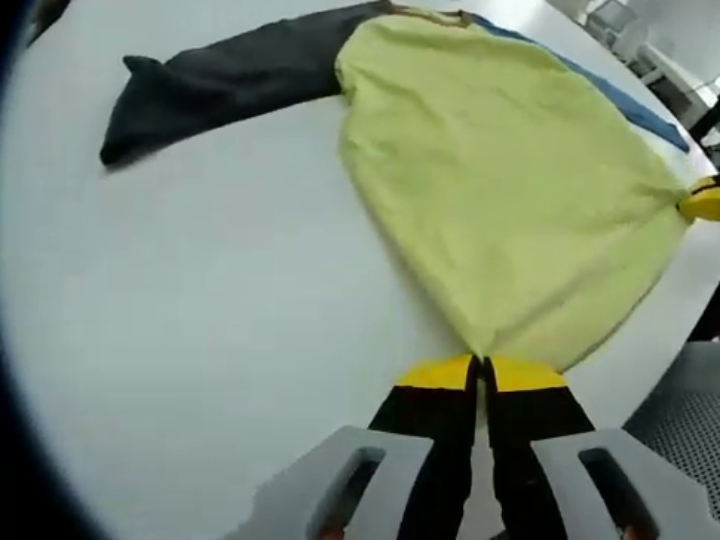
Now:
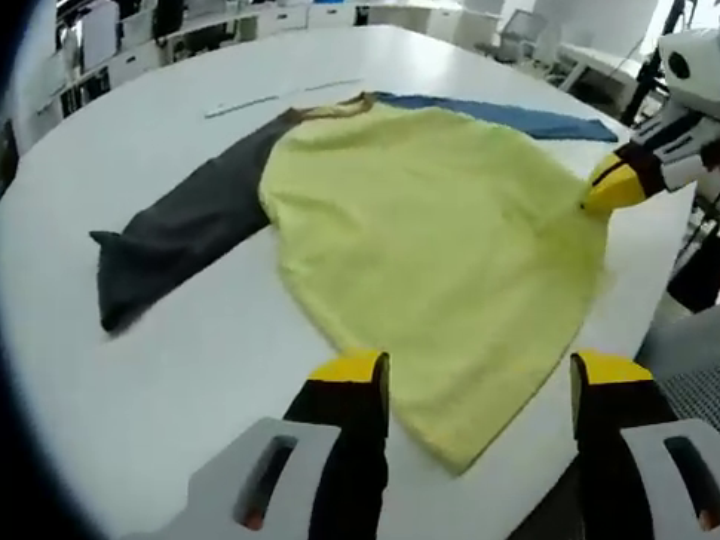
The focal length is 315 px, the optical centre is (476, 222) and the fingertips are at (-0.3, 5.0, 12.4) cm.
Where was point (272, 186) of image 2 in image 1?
[352, 59]
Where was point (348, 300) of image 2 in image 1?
[418, 196]
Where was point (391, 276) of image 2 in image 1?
[469, 186]
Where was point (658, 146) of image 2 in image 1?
out of view
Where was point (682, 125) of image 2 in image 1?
out of view
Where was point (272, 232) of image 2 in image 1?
[341, 102]
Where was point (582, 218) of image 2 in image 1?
[671, 214]
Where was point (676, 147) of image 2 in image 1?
out of view
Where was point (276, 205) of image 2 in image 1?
[355, 77]
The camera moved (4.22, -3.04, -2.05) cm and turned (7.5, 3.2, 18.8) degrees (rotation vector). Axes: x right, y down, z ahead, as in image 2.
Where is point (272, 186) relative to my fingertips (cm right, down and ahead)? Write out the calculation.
Same point in image 1: (352, 59)
Lens distortion: too large to triangulate
Depth by eye ≈ 24.9 cm
Right of the camera ≈ -19.1 cm
Down from the camera ≈ -3.4 cm
From the fingertips = (right, down, depth) - fingertips = (-19.1, -3.4, 24.9) - (-0.3, 5.0, 12.4) = (-18.8, -8.4, 12.5) cm
Is that point where the fingertips would close? no
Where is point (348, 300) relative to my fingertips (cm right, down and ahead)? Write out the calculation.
Same point in image 1: (418, 196)
Lens distortion: too large to triangulate
Depth by eye ≈ 19.3 cm
Right of the camera ≈ -8.5 cm
Down from the camera ≈ 5.2 cm
From the fingertips = (right, down, depth) - fingertips = (-8.5, 5.2, 19.3) - (-0.3, 5.0, 12.4) = (-8.2, 0.2, 6.9) cm
Is that point where the fingertips would close? no
